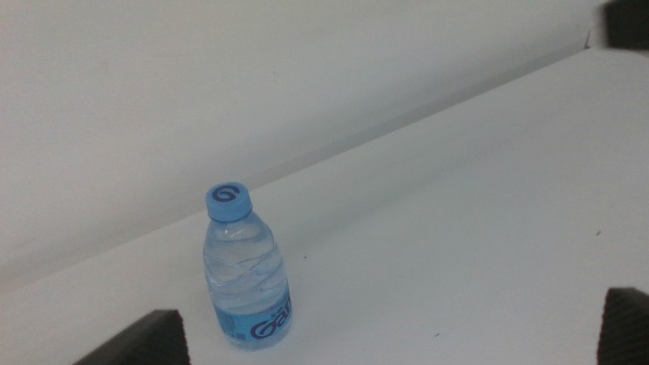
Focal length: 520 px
measured fingertip distance to the bottle	32 centimeters
